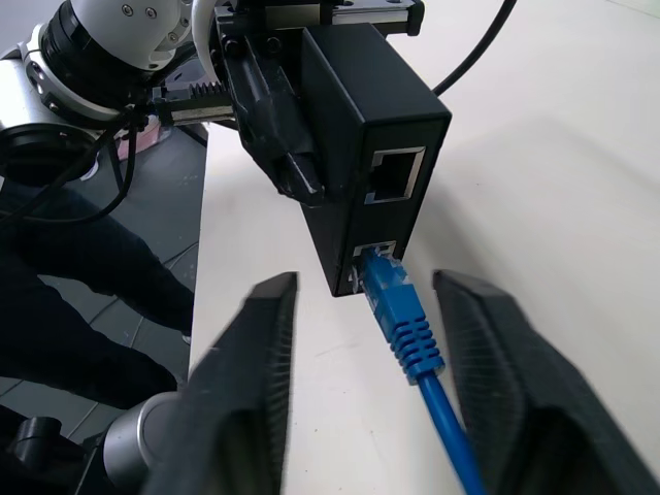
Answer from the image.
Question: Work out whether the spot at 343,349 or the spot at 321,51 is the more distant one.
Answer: the spot at 343,349

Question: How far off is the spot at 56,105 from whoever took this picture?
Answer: 22.1 cm

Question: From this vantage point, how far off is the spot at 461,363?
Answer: 8.1 cm

